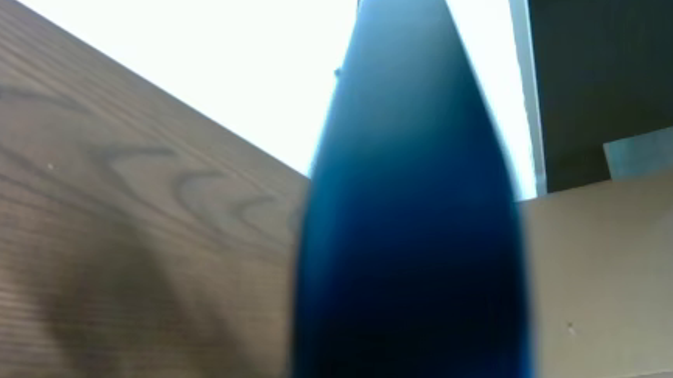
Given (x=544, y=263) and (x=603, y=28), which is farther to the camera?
(x=603, y=28)

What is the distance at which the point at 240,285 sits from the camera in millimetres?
593

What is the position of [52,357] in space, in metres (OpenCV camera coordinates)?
(-0.194, 0.115, 0.363)

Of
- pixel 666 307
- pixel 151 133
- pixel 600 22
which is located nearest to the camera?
pixel 151 133

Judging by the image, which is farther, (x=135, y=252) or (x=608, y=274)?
(x=608, y=274)

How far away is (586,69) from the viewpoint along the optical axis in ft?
3.833

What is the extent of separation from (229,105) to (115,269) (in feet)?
0.754

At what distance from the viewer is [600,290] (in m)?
0.989

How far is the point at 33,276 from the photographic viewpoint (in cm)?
36.7

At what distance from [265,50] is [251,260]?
0.258 meters

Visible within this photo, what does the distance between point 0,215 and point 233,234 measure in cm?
27.1

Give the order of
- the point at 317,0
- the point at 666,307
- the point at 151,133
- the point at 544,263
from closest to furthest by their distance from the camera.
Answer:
the point at 317,0, the point at 151,133, the point at 666,307, the point at 544,263

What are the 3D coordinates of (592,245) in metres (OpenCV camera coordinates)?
(0.546, 0.119, 1.020)

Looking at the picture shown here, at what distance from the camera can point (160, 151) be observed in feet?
1.706

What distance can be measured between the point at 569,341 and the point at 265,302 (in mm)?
695

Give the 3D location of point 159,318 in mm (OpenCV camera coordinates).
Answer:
(-156, 115, 463)

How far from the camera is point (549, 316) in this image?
102.1cm

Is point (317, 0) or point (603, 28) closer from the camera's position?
point (317, 0)

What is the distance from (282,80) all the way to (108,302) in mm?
270

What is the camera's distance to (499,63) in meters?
0.609

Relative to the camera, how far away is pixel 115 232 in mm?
443

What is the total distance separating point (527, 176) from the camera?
1005 mm

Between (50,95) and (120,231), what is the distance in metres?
0.119
